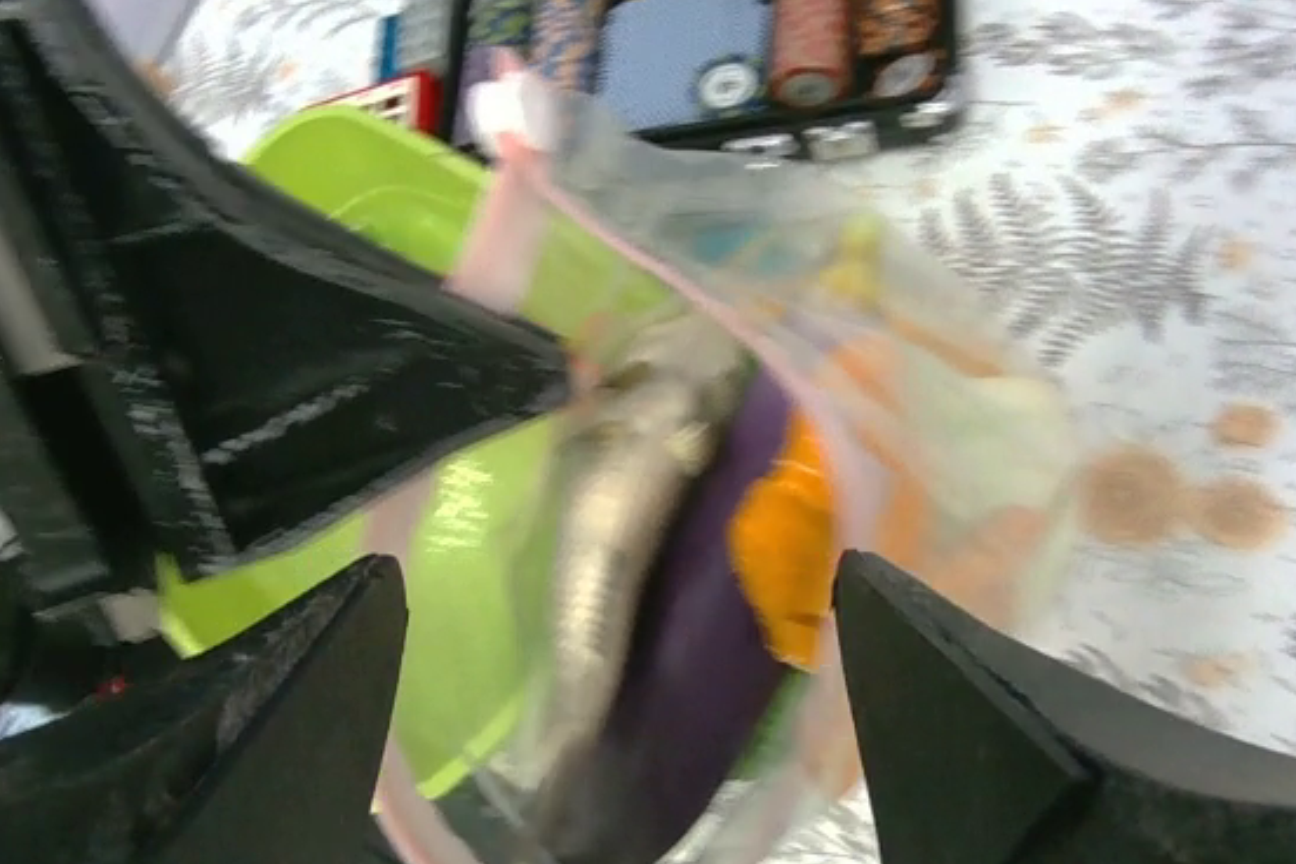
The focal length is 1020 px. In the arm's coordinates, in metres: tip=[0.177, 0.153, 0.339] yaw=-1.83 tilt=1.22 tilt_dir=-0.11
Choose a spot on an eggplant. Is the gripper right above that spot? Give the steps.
Eggplant: at (644, 778)
Where the gripper would land: (792, 657)
Error right in the picture ≈ -0.039 m
Error up in the picture ≈ -0.028 m
Picture right, in the arm's axes = (cos(yaw), sin(yaw)) = (cos(-1.83), sin(-1.83)) = (-0.256, -0.967)
Picture up, in the arm's axes = (-sin(yaw), cos(yaw)) = (0.967, -0.256)
Move = error right * picture right + error up * picture up = -0.039 * (-0.256, -0.967) + (-0.028) * (0.967, -0.256) = (-0.017, 0.045) m
Goal = tip + move = (0.177, 0.153) + (-0.017, 0.045) = (0.160, 0.198) m
Distance to move = sqrt((-0.017)^2 + 0.045^2) = 0.048 m
Lined up (within 0.02 m)? 0.048 >= 0.02, so no
